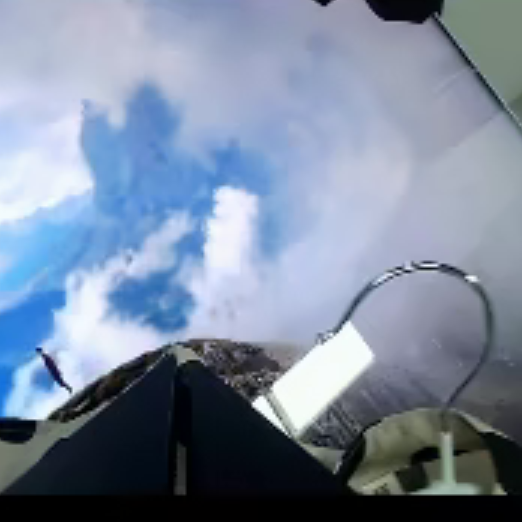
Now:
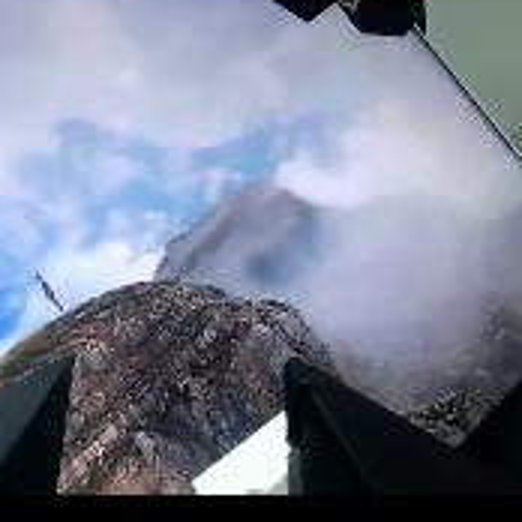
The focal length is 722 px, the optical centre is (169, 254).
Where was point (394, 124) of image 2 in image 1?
[424, 130]
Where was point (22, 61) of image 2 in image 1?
[11, 68]
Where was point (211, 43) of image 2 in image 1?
[226, 40]
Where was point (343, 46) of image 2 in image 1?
[365, 40]
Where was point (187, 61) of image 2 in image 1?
[201, 62]
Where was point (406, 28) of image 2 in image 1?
[427, 18]
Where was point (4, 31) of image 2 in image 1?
out of view
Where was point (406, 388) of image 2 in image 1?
hidden
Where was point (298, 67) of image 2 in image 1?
[321, 66]
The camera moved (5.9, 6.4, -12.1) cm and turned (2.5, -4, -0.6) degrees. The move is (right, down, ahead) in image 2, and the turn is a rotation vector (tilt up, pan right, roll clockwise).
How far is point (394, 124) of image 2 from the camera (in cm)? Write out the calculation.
In image 1: (424, 130)
Lens distortion: small
With the camera's turn undone = (424, 130) rotated by (-2.5, 4, 0.6) degrees = (481, 162)
Shift in x = 481 - 394 = 87 px
Pixels from centre = 481 - 169 = 312 px
Depth = (focal length * move right - pixels from centre * move ahead) / shift = (722 * 5.9 - 312 * (-12.1)) / 87 = (4259.8 - (-3775.2)) / 87 = 8035 / 87 = 92.4 cm
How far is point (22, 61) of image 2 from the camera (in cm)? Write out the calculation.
In image 1: (11, 68)
Lens distortion: small
With the camera's turn undone = (11, 68) rotated by (-2.5, 4, 0.6) degrees = (66, 102)
Shift in x = 66 - 22 = 44 px
Pixels from centre = 66 - 169 = -103 px
Depth = (focal length * move right - pixels from centre * move ahead) / shift = (722 * 5.9 - (-103) * (-12.1)) / 44 = (4259.8 - 1246.3) / 44 = 3013.5 / 44 = 68.5 cm
